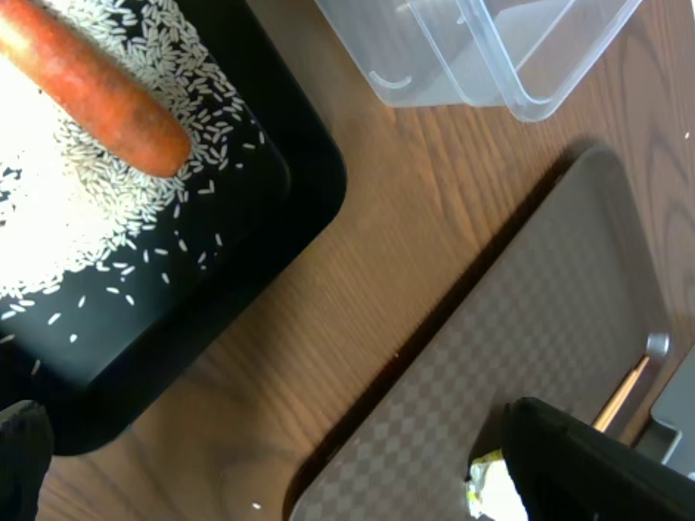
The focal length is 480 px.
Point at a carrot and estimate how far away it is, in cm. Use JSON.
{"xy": [112, 107], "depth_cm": 19.0}
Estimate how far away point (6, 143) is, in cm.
19.8
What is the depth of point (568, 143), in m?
0.382
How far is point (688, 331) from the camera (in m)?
0.552
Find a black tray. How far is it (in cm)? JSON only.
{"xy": [99, 381], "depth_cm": 23.2}
